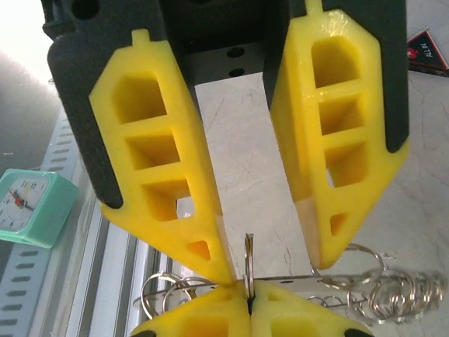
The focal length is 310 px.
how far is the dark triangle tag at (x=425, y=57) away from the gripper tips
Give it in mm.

The fingertips are 314 mm from the dark triangle tag at (x=425, y=57).

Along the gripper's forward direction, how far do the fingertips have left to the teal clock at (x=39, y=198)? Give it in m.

Around 0.155 m to go.

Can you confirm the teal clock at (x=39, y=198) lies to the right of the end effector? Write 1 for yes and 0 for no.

0

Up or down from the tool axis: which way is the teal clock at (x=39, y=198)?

For pointing at the teal clock at (x=39, y=198), the required vertical shift in the gripper frame is down.

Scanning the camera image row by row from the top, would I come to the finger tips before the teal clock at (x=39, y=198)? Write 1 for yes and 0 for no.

0.

